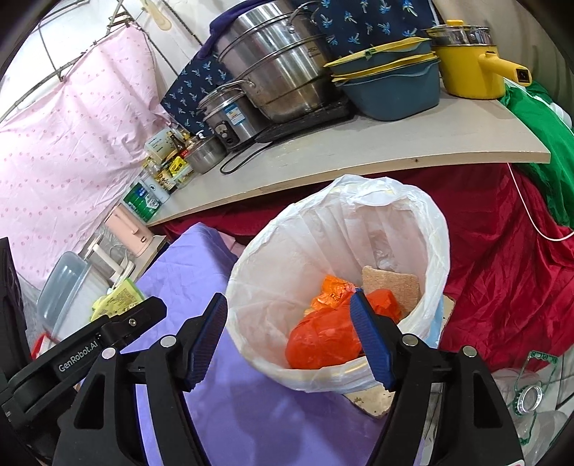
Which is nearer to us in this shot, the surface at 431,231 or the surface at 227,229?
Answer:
surface at 431,231
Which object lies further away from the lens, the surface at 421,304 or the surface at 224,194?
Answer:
surface at 224,194
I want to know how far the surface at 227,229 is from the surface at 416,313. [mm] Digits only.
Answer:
621
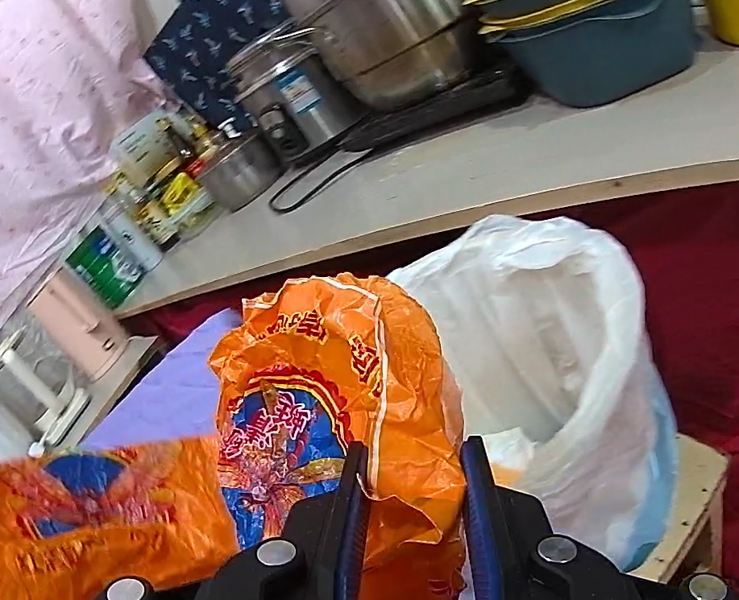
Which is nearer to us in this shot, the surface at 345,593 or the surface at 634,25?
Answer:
surface at 345,593
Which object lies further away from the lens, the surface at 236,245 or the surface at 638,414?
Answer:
surface at 236,245
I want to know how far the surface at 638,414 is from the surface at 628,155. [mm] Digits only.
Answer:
201
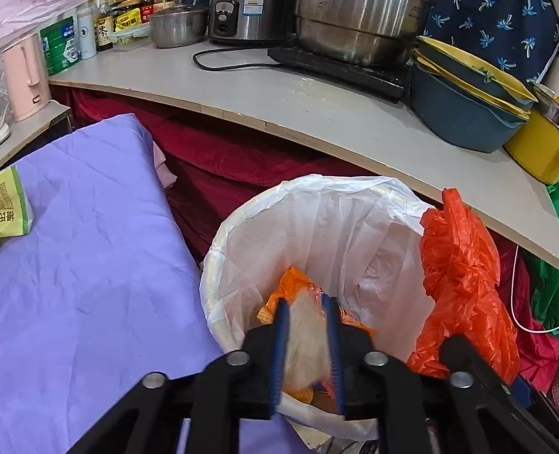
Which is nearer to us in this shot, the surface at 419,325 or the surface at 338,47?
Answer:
surface at 419,325
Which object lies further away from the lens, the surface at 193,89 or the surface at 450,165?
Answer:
surface at 193,89
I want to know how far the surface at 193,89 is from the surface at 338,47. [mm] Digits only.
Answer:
270
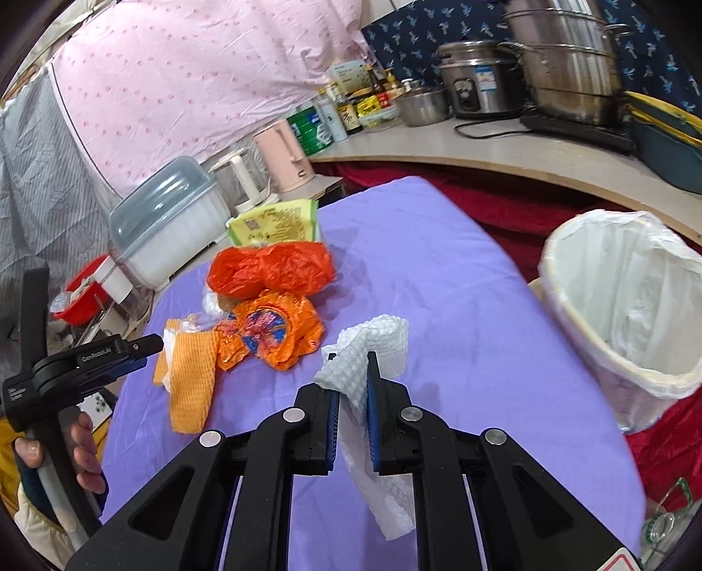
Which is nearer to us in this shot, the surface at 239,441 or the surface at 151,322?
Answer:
surface at 239,441
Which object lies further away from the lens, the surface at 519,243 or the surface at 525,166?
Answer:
surface at 519,243
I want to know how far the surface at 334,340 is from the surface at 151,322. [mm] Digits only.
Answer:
490
